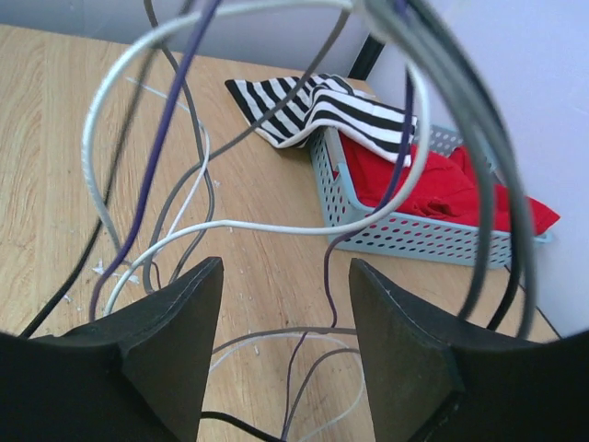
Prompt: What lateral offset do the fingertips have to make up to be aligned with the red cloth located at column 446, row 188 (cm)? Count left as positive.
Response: -20.9

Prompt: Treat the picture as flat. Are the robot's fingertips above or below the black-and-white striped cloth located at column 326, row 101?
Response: below

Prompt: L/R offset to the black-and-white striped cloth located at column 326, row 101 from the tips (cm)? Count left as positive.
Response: -4.3

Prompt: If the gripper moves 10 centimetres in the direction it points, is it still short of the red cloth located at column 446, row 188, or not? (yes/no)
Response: yes

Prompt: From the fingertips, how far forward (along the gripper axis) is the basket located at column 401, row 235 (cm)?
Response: 16.9

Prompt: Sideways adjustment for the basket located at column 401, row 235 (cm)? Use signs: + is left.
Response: -12.4

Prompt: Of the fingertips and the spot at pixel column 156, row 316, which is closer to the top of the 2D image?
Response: the fingertips

